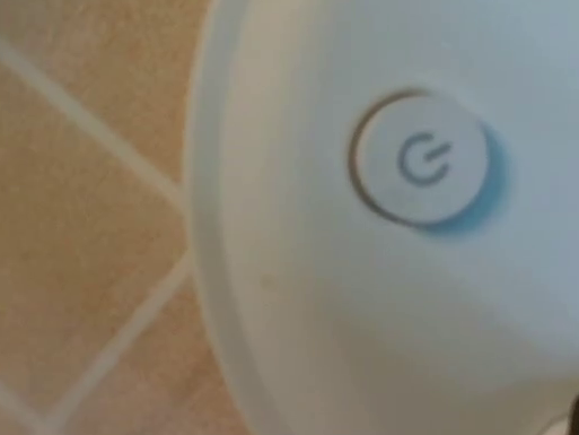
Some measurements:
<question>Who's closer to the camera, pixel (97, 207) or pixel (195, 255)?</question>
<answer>Pixel (195, 255).</answer>
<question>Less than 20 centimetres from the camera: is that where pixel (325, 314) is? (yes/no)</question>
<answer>Yes.</answer>
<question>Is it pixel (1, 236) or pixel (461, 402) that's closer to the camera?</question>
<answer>Pixel (461, 402).</answer>
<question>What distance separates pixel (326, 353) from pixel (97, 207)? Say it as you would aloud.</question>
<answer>Four centimetres.</answer>
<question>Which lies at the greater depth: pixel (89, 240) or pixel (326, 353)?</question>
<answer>Pixel (89, 240).</answer>
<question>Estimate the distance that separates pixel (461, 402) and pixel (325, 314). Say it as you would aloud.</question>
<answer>Two centimetres.</answer>
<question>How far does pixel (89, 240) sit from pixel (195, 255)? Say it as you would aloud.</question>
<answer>Three centimetres.</answer>
